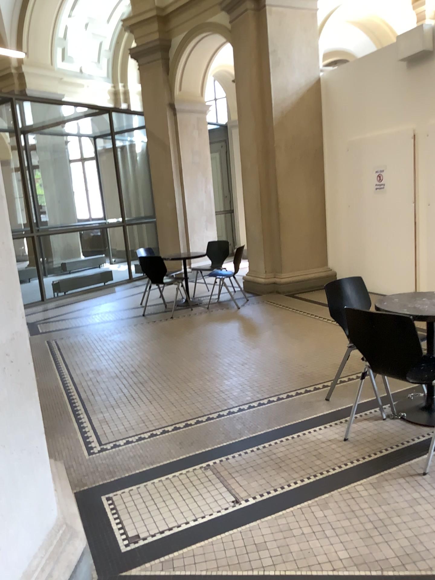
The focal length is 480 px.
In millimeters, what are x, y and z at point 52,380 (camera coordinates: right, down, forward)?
(-1420, 789, 4105)

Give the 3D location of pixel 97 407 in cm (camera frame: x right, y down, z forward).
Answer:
(-89, 88, 353)

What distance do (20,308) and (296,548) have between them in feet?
4.78

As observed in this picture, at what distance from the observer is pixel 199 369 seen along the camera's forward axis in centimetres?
418

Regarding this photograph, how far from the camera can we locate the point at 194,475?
256 cm

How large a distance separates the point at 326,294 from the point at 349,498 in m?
1.46

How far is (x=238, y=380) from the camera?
386cm

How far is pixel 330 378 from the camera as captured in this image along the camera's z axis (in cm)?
374

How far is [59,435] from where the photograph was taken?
3119mm

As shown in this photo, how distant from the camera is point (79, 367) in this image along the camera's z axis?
4.47 m

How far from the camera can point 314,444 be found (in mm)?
2771

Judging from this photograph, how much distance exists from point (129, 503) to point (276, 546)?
773mm

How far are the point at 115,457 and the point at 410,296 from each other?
6.82 feet

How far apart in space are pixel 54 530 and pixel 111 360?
287 cm

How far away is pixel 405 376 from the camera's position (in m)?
2.51

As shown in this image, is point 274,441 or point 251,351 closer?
point 274,441

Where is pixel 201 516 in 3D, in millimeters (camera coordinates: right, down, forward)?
(-77, 1056, 2223)

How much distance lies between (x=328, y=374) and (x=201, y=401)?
1072 mm

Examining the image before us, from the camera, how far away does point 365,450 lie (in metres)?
2.66
